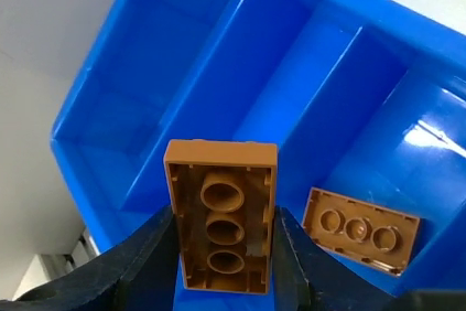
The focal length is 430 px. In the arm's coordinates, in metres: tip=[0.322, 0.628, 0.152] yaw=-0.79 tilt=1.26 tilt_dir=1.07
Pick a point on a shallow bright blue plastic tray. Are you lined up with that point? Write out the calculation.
Shallow bright blue plastic tray: pixel (230, 39)
Spot straight below the gripper: (225, 217)
Error right in the image: about -0.052 m
Error up in the image: about 0.118 m
Image right, in the arm's axes = (cos(yaw), sin(yaw)) = (cos(-0.79), sin(-0.79)) = (0.704, -0.710)
Image up, in the arm's axes = (-sin(yaw), cos(yaw)) = (0.710, 0.704)
Move = error right * image right + error up * image up = -0.052 * (0.704, -0.710) + 0.118 * (0.710, 0.704) = (0.047, 0.120) m
Target = tip + move = (0.322, 0.628) + (0.047, 0.120) = (0.369, 0.748) m
Length of the move = sqrt(0.047^2 + 0.120^2) = 0.129 m
Lined up (within 0.02 m)? 0.129 >= 0.02, so no
